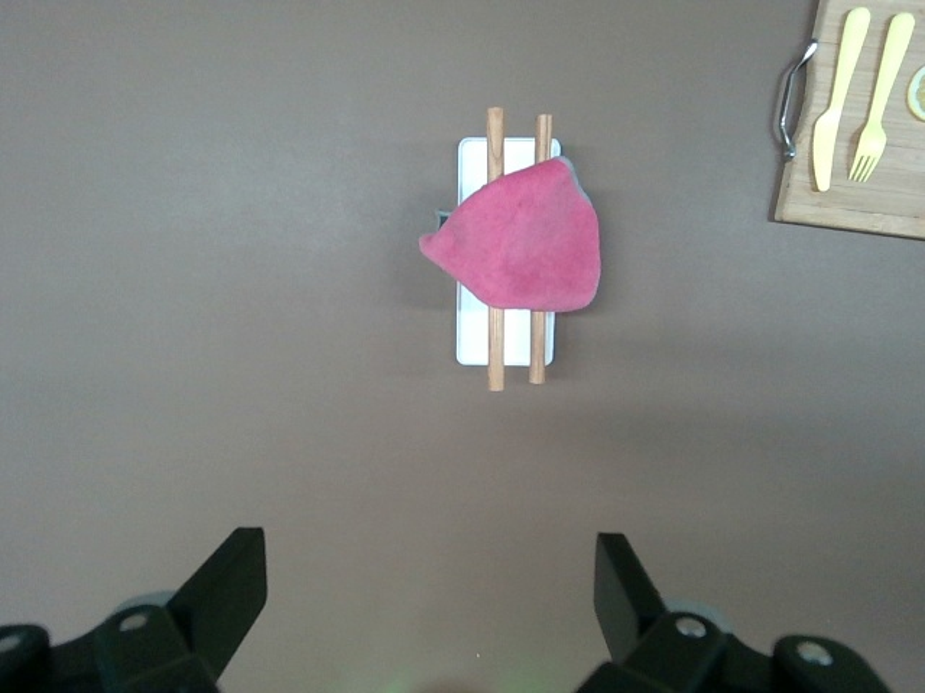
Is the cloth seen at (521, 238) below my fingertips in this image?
no
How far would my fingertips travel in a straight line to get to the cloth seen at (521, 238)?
~352 millimeters
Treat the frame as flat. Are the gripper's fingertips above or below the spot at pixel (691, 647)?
above
